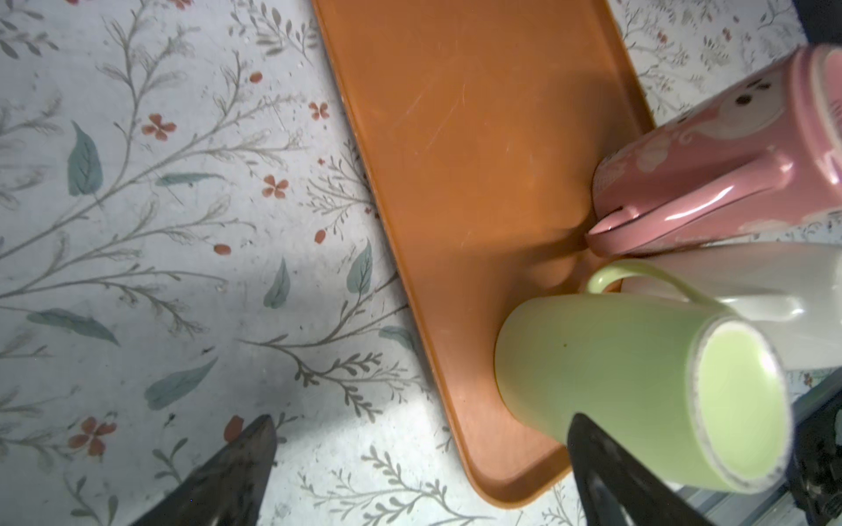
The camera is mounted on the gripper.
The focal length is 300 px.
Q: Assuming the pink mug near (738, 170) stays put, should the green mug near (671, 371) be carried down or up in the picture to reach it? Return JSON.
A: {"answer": "up"}
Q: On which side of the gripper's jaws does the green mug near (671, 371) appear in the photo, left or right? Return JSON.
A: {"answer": "right"}
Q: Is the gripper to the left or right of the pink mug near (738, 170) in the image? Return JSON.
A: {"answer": "left"}
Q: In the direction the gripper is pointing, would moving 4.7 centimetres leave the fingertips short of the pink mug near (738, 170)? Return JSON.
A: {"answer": true}
